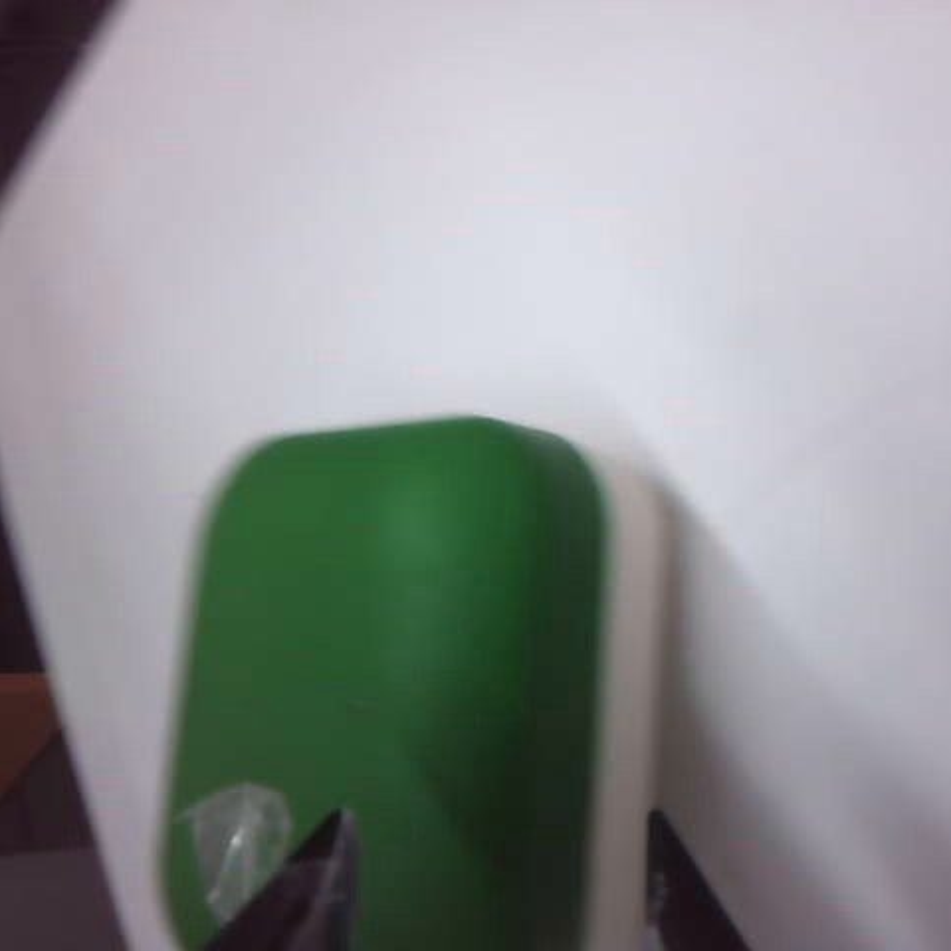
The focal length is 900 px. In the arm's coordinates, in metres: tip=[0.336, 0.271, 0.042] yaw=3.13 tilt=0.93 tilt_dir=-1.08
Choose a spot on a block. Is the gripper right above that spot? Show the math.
Block: pixel (393, 636)
Spot straight below the gripper: (786, 772)
Offset right in the picture ~ -0.043 m
Offset up in the picture ~ 0.022 m
Picture right, in the arm's axes = (cos(yaw), sin(yaw)) = (cos(3.13), sin(3.13)) = (-1.000, 0.012)
Picture up, in the arm's axes = (-sin(yaw), cos(yaw)) = (-0.012, -1.000)
Move = offset right * picture right + offset up * picture up = -0.043 * (-1.000, 0.012) + 0.022 * (-0.012, -1.000) = (0.043, -0.023) m
New position = tip + move = (0.336, 0.271) + (0.043, -0.023) = (0.379, 0.248) m
Length of the move = sqrt(0.043**2 + (-0.023)**2) = 0.049 m
Lined up (within 0.02 m)? 0.049 >= 0.02, so no
